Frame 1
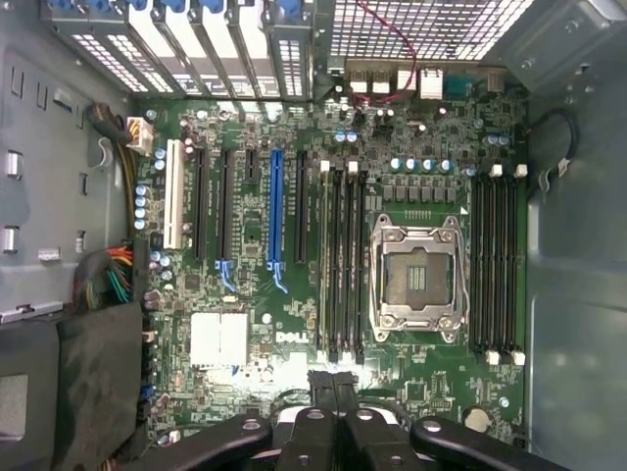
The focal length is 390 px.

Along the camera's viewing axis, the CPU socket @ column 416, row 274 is 31.3 cm out.
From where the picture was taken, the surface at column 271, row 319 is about 31.4 cm away.
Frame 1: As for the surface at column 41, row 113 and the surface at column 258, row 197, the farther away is the surface at column 258, row 197.
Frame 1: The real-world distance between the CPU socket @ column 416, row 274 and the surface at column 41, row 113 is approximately 27.6 cm.
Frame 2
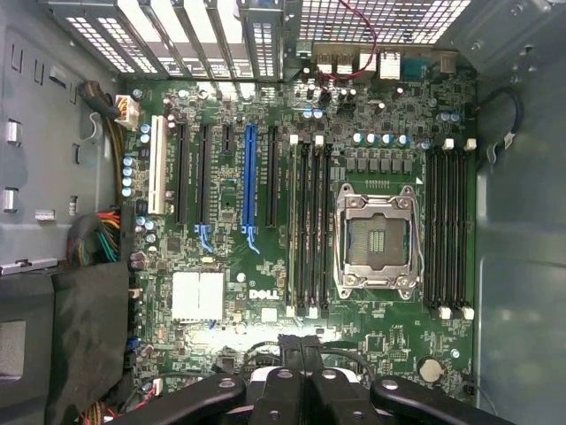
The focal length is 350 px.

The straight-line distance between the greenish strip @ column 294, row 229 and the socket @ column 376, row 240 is 7.5 cm.
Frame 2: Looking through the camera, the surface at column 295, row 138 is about 30.0 cm away.
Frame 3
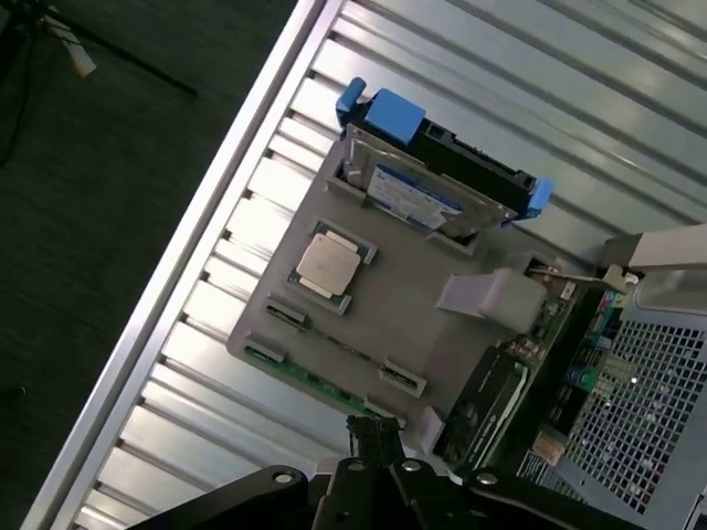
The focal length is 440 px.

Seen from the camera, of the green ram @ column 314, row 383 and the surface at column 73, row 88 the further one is the surface at column 73, row 88.
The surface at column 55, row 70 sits 123.9 cm from the camera.
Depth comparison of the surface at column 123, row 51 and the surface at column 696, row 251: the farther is the surface at column 123, row 51.
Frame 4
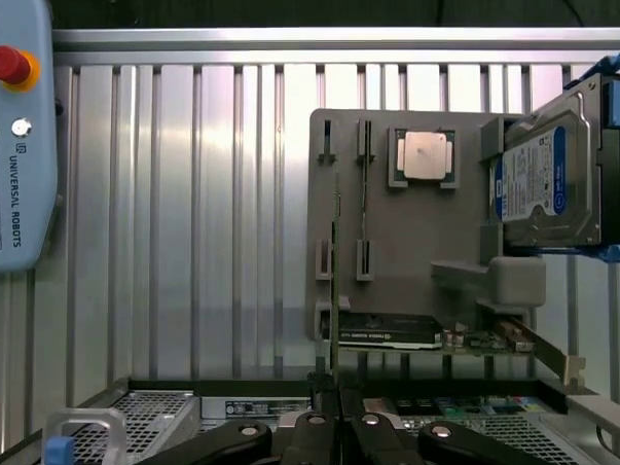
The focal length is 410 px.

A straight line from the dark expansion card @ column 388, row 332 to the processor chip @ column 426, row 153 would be 16.7 cm long.
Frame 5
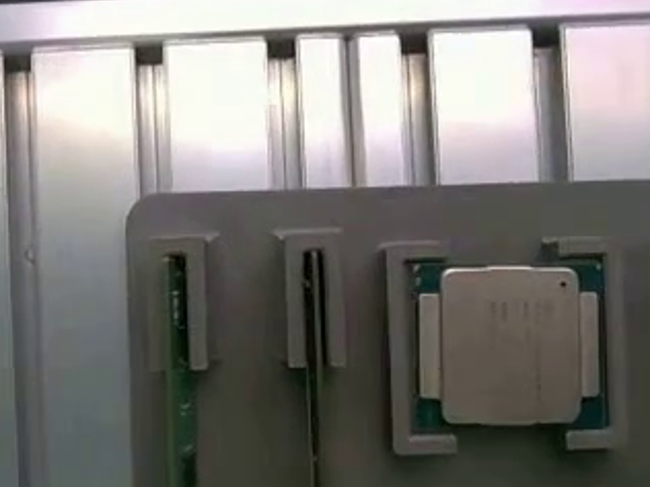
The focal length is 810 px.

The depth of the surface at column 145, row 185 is 24.0 cm.
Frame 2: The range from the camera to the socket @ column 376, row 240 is 31.4 cm.
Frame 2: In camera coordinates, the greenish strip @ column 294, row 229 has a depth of 31.4 cm.
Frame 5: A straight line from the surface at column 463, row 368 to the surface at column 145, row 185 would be 10.6 cm long.
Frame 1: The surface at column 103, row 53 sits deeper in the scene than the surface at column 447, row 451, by 15.8 cm.
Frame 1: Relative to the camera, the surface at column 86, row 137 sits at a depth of 25.9 cm.
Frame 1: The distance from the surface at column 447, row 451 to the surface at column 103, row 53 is 28.3 cm.
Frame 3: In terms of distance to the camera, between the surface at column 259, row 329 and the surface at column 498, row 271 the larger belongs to the surface at column 259, row 329.
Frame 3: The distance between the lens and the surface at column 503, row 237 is 37.8 cm.
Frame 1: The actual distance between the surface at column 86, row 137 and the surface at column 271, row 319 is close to 18.8 cm.
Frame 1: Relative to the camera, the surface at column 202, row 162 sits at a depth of 31.0 cm.
